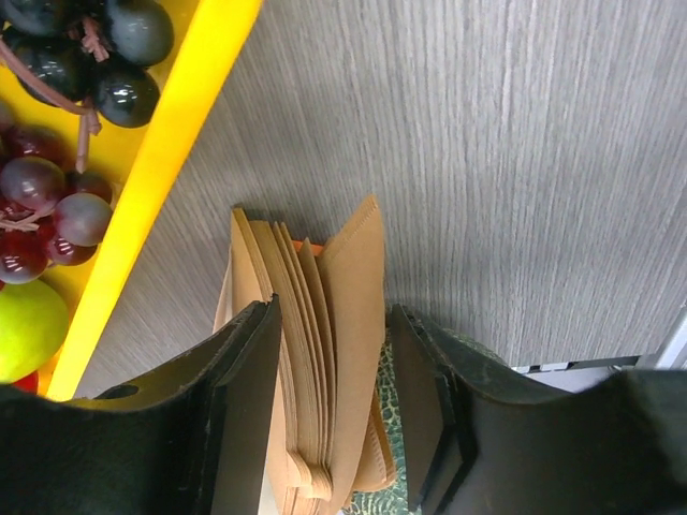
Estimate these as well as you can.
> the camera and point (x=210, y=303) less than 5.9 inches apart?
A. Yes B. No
B.
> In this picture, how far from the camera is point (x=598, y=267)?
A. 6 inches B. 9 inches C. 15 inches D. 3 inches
B.
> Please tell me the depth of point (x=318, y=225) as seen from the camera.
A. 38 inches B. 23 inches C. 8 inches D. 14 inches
C.
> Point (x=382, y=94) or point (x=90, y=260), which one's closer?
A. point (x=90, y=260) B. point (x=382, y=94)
B.
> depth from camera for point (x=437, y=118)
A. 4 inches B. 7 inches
B.
